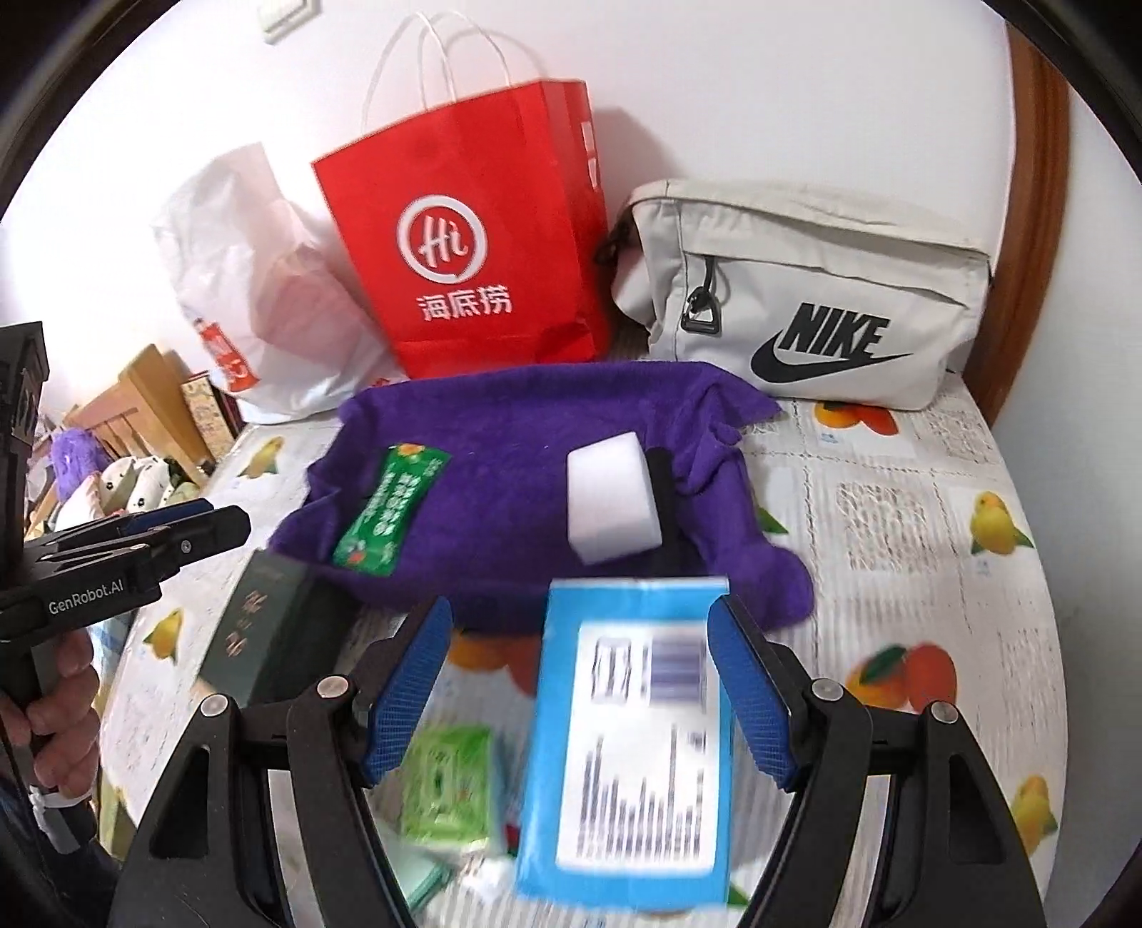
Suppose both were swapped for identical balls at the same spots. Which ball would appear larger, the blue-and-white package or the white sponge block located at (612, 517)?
the blue-and-white package
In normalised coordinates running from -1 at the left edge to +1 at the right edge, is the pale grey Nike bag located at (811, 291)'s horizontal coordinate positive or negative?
positive
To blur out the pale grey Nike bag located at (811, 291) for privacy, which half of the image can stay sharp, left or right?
left
